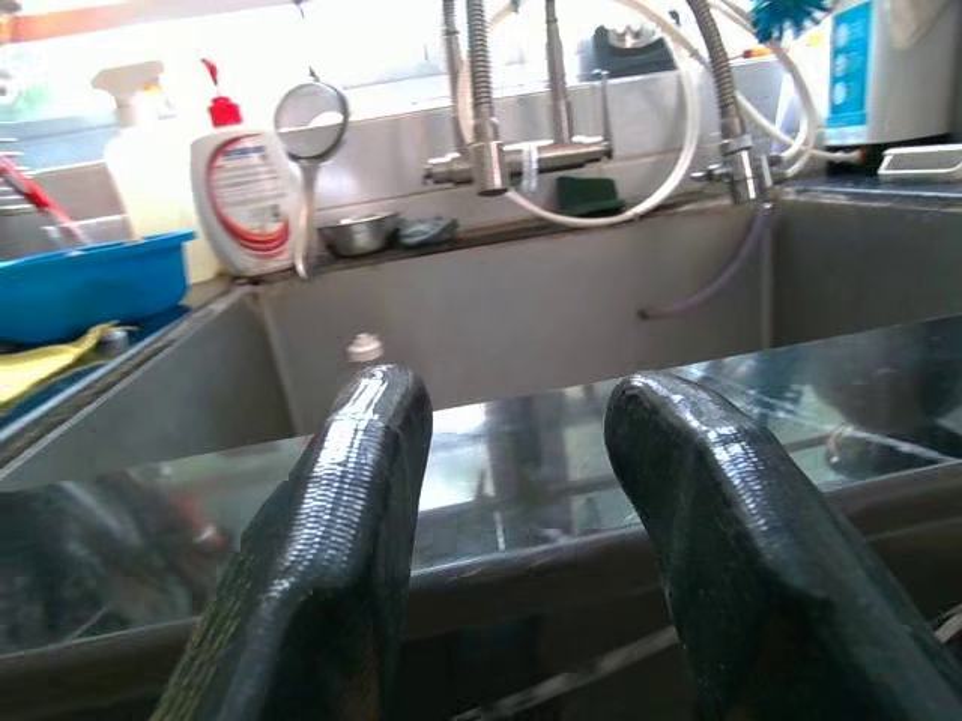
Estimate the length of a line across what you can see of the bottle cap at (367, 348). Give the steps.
Actual span ≈ 3.3 cm
Edge pixels: (346, 348), (384, 348)
Apparent span = 384 − 346 = 38 px
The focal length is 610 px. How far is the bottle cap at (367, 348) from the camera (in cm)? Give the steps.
Distance from the camera = focal length × actual span / apparent span = 610 × 3.3 / 38 = 53.0 cm
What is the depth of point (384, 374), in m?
0.097
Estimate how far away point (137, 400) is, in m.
0.327
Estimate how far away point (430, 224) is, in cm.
57.7
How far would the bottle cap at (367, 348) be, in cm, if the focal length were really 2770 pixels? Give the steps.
Distance from the camera = focal length × actual span / apparent span = 2770 × 3.3 / 38 = 240.6 cm
